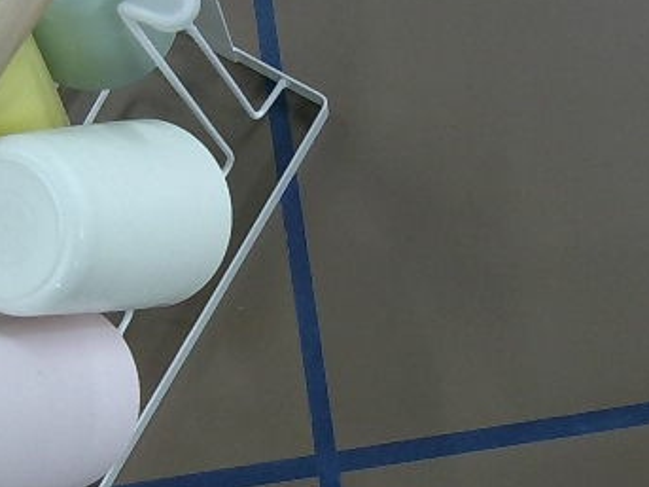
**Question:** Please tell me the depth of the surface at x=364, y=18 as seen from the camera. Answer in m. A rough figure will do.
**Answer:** 0.46 m

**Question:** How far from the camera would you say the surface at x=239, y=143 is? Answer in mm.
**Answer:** 450 mm

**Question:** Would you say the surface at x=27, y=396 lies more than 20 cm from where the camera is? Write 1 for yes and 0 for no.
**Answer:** 1

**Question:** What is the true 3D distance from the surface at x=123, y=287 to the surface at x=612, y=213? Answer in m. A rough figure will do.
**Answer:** 0.25 m

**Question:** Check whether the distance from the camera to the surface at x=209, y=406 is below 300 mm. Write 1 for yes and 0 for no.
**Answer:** 0

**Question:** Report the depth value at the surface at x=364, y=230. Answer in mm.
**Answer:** 438 mm

